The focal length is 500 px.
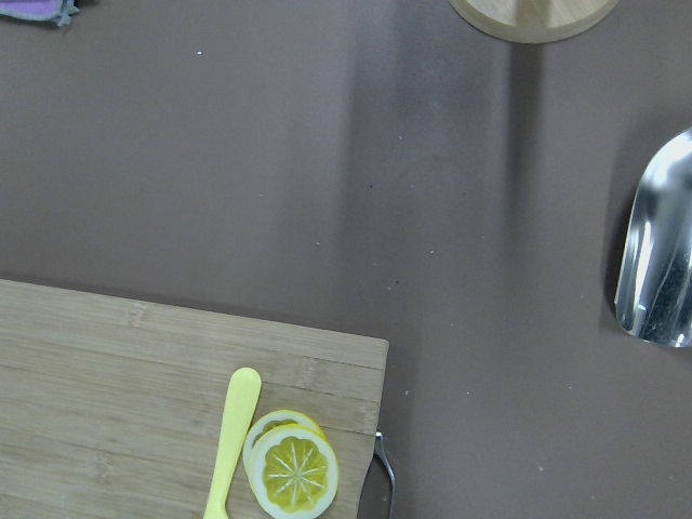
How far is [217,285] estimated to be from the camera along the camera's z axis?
15.09 inches

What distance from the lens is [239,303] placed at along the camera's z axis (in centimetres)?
38.0

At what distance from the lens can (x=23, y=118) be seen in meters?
0.422

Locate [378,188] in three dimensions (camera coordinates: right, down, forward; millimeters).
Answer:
(24, -53, 381)

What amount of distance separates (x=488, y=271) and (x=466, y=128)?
111 mm

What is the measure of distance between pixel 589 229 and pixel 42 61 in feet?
1.530

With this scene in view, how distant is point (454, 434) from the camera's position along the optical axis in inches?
13.82

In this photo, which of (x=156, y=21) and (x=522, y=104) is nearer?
(x=522, y=104)

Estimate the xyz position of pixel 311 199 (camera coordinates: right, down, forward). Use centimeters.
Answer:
(-2.7, -4.5, 38.6)

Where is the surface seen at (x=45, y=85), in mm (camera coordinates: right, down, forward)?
(-256, -146, 424)

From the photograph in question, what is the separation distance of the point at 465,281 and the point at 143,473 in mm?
268

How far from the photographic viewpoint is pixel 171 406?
1.181 feet

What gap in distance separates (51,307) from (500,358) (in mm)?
338

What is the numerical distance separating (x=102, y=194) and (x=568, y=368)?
1.245 feet

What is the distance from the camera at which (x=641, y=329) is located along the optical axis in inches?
13.19

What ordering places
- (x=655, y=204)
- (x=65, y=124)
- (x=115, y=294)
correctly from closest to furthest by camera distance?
1. (x=655, y=204)
2. (x=115, y=294)
3. (x=65, y=124)

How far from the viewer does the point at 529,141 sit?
1.230 ft

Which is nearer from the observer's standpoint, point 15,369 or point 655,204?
point 655,204

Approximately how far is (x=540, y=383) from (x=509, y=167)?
6.22 inches

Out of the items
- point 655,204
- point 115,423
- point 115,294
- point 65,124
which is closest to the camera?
point 655,204

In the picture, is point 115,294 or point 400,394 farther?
point 115,294

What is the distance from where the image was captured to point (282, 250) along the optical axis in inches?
15.05

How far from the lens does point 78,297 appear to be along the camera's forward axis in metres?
0.381
